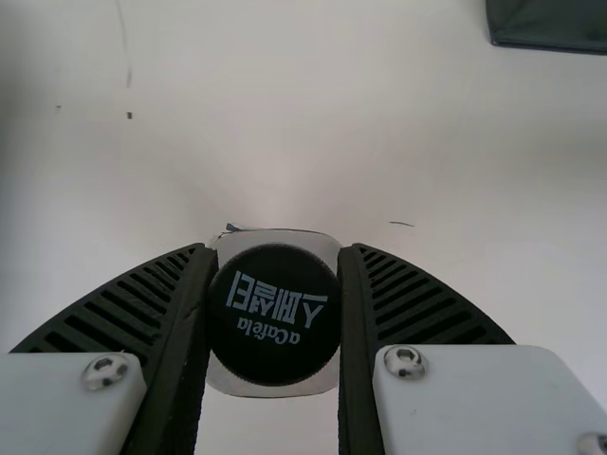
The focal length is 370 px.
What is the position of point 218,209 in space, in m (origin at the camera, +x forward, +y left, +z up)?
(0.319, 0.073, 0.011)

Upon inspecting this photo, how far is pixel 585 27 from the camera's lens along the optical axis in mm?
368

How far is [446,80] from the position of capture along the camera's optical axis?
1.235ft

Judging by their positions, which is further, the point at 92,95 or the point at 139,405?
the point at 92,95

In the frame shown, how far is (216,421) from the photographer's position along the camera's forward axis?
0.29 meters

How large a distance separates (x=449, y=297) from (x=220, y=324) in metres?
0.06

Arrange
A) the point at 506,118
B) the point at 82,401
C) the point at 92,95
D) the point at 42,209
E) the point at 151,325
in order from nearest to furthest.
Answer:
the point at 82,401
the point at 151,325
the point at 42,209
the point at 92,95
the point at 506,118

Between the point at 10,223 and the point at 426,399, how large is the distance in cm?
34.5

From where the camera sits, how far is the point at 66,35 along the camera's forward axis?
0.33m

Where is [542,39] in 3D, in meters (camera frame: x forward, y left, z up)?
(0.381, -0.248, 0.190)

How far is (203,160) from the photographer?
0.33 metres

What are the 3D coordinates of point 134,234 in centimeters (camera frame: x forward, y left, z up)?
(30.5, 14.0, -1.1)

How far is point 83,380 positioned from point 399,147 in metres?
0.33

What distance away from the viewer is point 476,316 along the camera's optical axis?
0.09 meters

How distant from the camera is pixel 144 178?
31.5cm

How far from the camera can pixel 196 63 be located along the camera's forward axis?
339 mm

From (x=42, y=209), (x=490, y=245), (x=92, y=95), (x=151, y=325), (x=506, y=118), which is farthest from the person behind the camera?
(x=506, y=118)

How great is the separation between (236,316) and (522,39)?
1.406 ft

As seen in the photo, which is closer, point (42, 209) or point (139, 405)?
point (139, 405)

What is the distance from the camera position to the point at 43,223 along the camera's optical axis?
11.67 inches

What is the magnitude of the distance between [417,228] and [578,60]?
279 millimetres

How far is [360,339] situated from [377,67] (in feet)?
1.12

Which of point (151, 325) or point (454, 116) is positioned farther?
point (454, 116)
